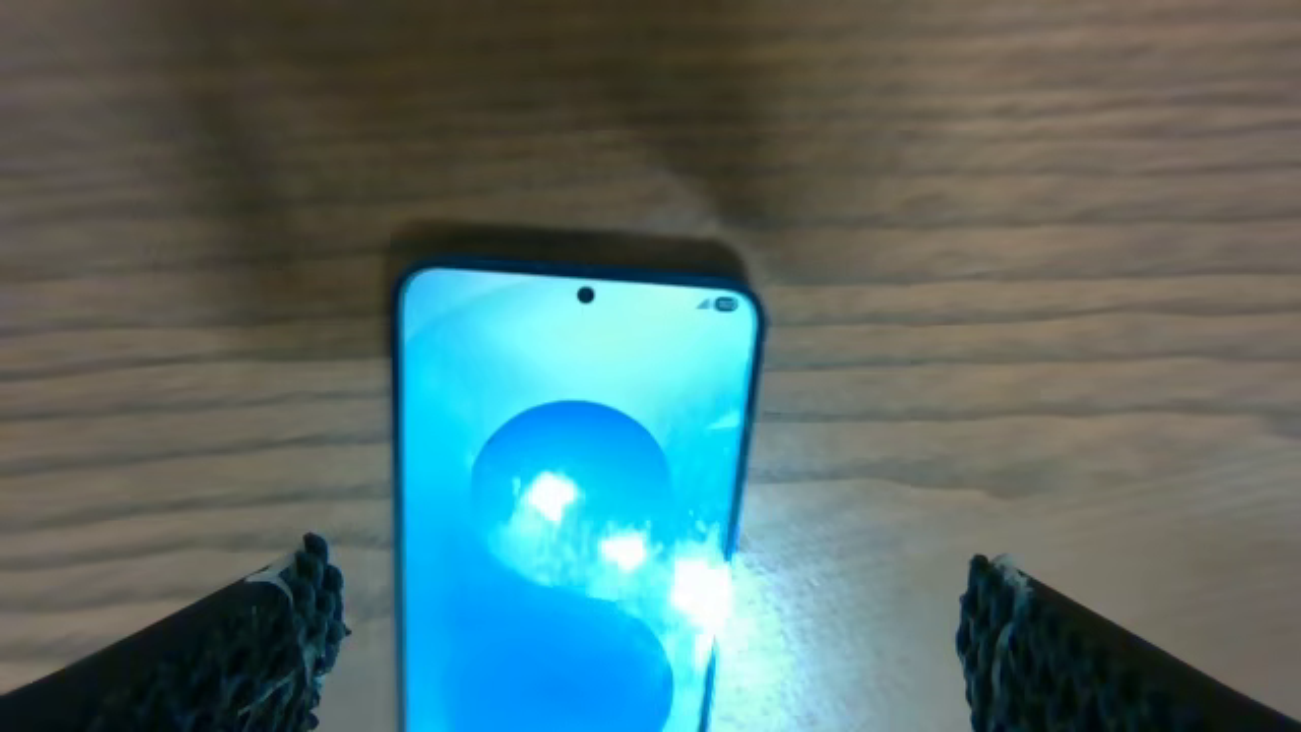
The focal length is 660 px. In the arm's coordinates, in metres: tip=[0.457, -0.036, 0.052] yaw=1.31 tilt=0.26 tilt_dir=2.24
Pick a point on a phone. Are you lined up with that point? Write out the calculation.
Phone: pixel (576, 369)
Spot straight below the gripper: (615, 467)
Offset right in the picture ≈ -0.008 m
Offset up in the picture ≈ 0.022 m
Picture right, in the arm's axes = (cos(yaw), sin(yaw)) = (cos(1.31), sin(1.31)) = (0.258, 0.966)
Picture up, in the arm's axes = (-sin(yaw), cos(yaw)) = (-0.966, 0.258)
Move = offset right · picture right + offset up · picture up = -0.008 · (0.258, 0.966) + 0.022 · (-0.966, 0.258) = (-0.023, -0.002) m
Target = tip + move = (0.457, -0.036) + (-0.023, -0.002) = (0.434, -0.038) m
Length of the move = √((-0.023)² + (-0.002)²) = 0.023 m
Lined up (within 0.02 m)? 0.023 ≥ 0.02, so no
